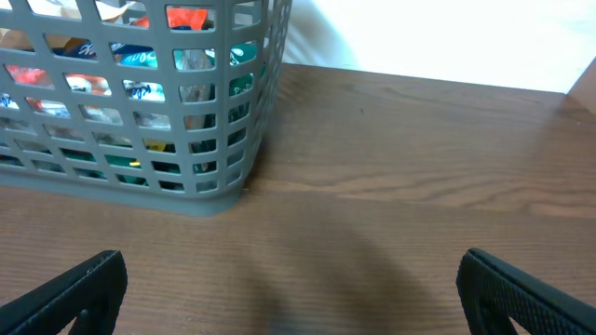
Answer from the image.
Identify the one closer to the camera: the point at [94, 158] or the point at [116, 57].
the point at [116, 57]

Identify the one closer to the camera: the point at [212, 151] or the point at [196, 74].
the point at [196, 74]

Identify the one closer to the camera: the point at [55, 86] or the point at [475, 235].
the point at [55, 86]

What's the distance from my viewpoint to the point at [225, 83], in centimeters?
roughly 19.0 centimetres

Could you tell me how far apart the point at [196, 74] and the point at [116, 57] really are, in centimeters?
roughly 6.4 centimetres

